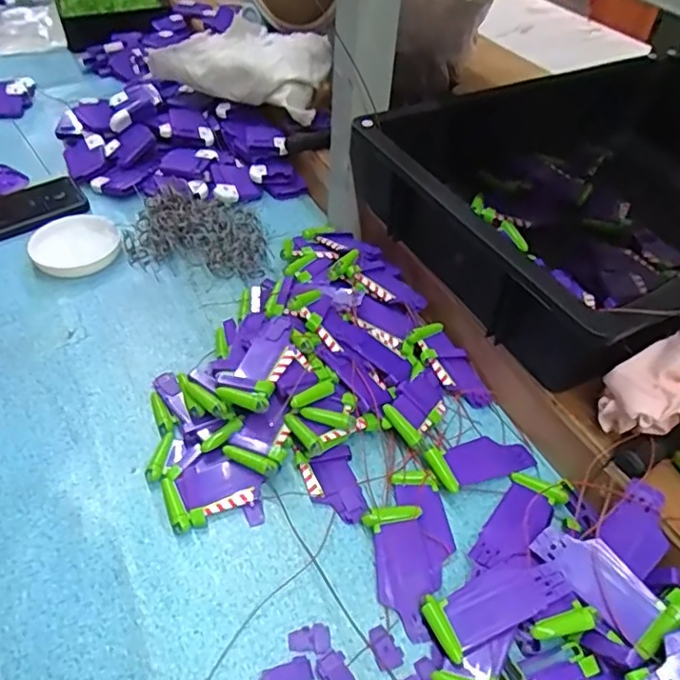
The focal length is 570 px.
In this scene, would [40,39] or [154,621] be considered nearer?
[154,621]

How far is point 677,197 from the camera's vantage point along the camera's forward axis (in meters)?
0.637

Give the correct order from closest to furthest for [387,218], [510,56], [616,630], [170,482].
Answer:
1. [616,630]
2. [170,482]
3. [387,218]
4. [510,56]

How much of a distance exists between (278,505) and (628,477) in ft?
0.816

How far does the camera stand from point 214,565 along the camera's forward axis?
0.395 metres

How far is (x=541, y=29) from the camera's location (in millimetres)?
1213

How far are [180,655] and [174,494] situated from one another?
0.111 metres

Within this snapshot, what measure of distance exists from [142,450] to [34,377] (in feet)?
0.448

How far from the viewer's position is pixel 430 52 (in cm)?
69.5

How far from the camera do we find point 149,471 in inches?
17.00

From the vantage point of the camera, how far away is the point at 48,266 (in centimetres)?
60.0

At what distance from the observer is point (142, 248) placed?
2.071 ft

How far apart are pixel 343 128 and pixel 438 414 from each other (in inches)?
11.35

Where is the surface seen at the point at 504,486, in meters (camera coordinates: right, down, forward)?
(0.128, 0.114, 0.445)

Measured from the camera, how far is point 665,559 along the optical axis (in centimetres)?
36.9

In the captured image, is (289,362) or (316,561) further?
(289,362)

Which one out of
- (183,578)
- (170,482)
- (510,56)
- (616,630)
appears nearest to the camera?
(616,630)

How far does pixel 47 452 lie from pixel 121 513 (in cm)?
8.9

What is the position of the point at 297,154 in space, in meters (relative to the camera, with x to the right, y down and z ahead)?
(-0.050, -0.219, 0.685)

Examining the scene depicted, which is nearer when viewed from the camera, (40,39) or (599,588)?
(599,588)

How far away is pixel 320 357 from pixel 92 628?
0.252m

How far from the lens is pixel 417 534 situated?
40.8 centimetres

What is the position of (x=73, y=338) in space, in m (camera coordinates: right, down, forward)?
(-0.253, -0.001, 0.539)
